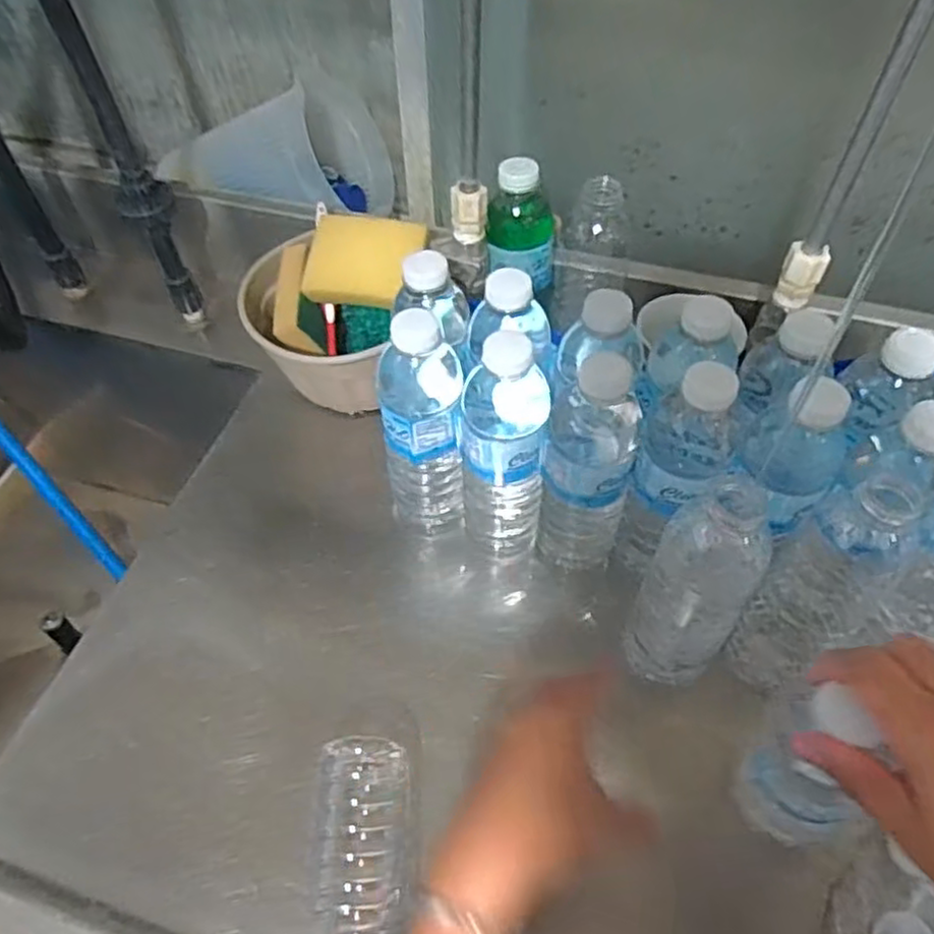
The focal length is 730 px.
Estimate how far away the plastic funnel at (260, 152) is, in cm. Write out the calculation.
Edges: (156, 165), (395, 196)
True size ~ 24.4 cm
Size in the image = sqrt((395 - 156)**2 + (196 - 165)**2) = 241 px
Distance from the camera = focal length * true size / size in the image = 730 * 24.4 / 241 = 73.9 cm
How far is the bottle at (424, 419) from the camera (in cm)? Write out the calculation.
Edges: (421, 308), (418, 528)
True size ~ 16.3 cm
Size in the image = sqrt((421 - 418)**2 + (528 - 308)**2) = 220 px
Distance from the camera = focal length * true size / size in the image = 730 * 16.3 / 220 = 54.1 cm
